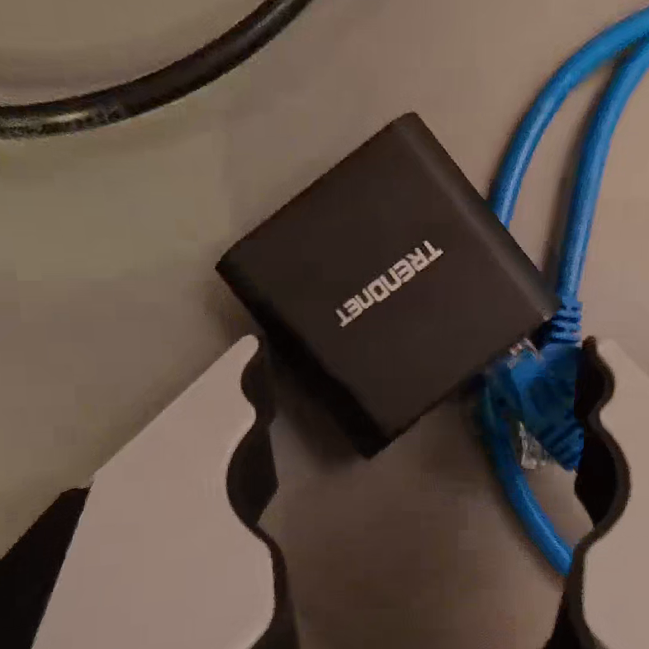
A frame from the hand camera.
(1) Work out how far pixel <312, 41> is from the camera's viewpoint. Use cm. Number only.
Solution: 16.6
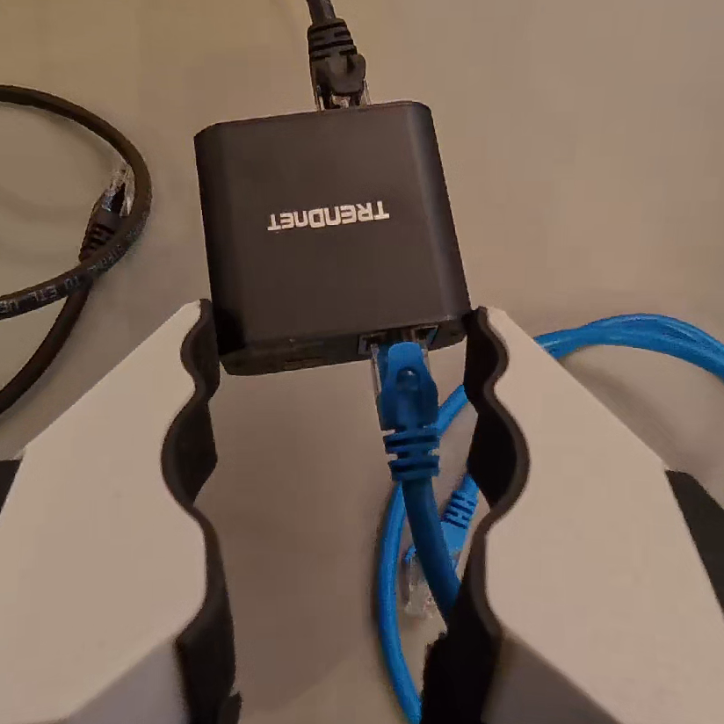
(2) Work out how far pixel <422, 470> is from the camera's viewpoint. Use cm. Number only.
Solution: 14.3
